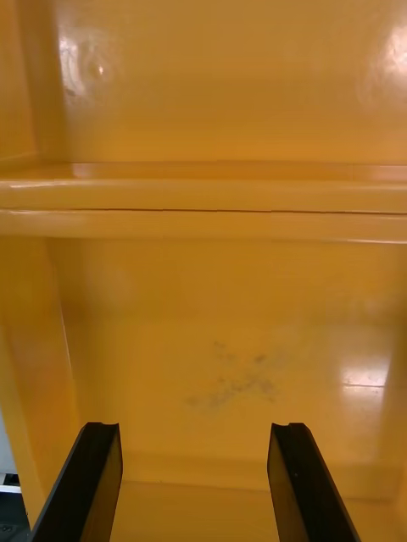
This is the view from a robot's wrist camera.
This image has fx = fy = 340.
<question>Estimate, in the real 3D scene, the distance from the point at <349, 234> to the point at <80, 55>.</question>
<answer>19.0 cm</answer>
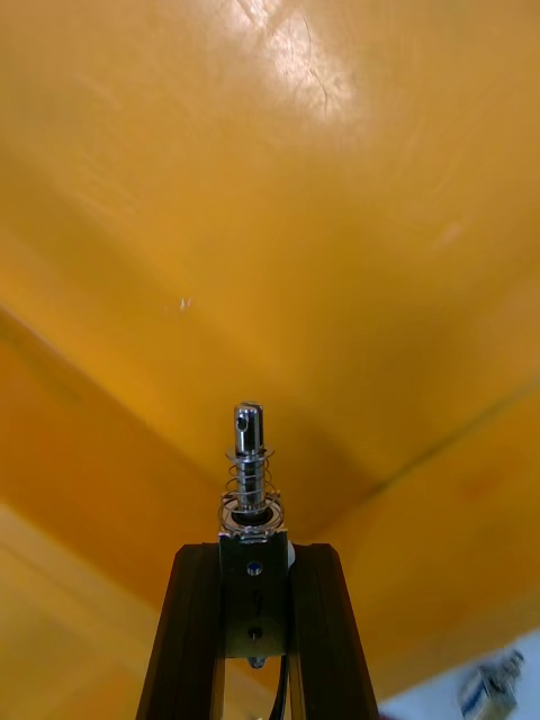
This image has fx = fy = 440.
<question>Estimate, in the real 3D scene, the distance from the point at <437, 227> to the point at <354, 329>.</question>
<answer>4.5 cm</answer>
